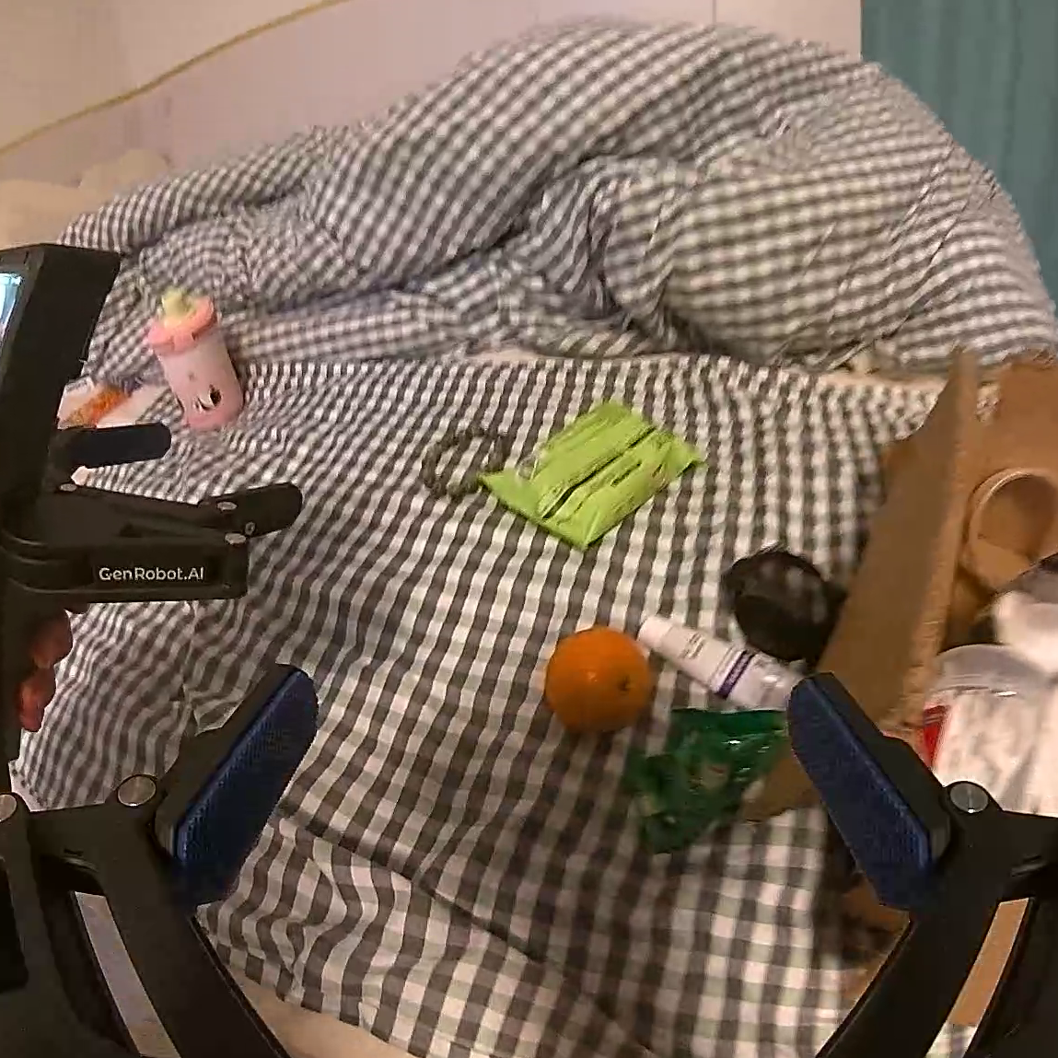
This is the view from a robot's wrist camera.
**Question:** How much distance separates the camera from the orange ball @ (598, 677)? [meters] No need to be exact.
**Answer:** About 0.27 m.

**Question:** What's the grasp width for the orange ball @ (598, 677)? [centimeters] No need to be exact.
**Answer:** I'd say 5 cm.

